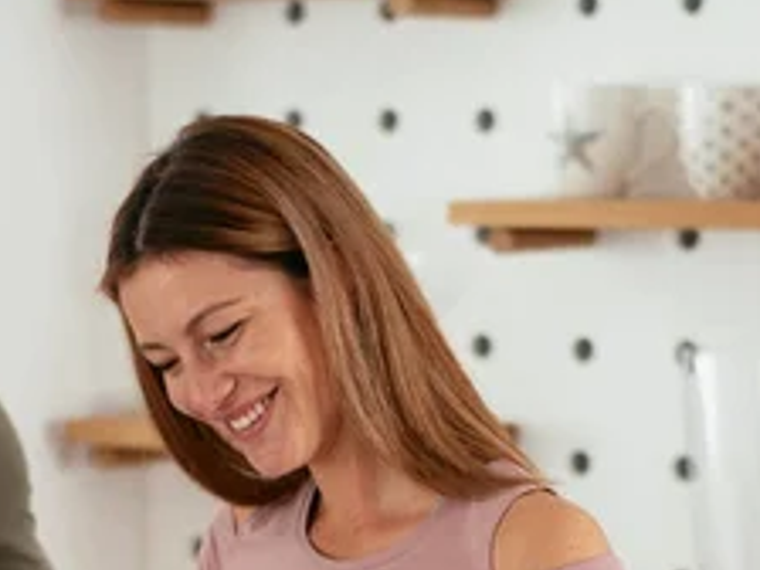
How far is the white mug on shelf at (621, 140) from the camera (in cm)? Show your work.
Opposite edges: (553, 139), (676, 139)
Physical span ≈ 14.4 cm
Apparent span = 676 - 553 = 123 px
Focal length ≈ 2860 px
Depth = focal length × physical span / apparent span = 2860 × 14.4 / 123 = 334.8 cm
